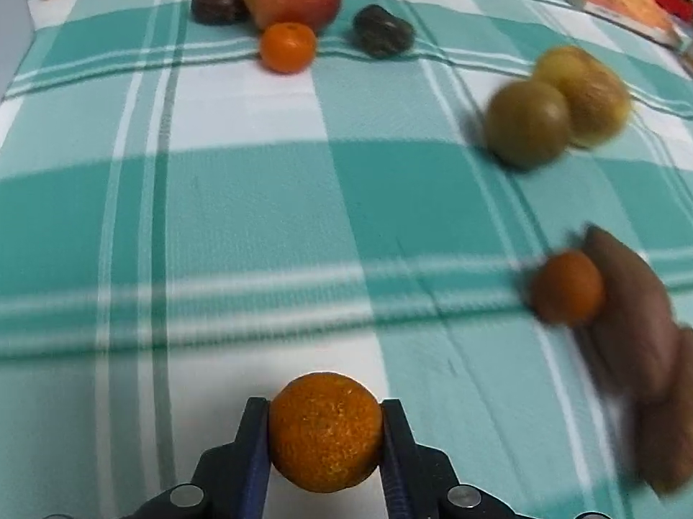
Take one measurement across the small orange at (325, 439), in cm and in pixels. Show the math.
Real size ≈ 3.1 cm
Edge pixels: (325, 372), (325, 494)
Size in pixels = 494 - 372 = 122 px
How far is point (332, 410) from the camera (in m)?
0.105
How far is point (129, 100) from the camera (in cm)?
21.0
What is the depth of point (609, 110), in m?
0.198
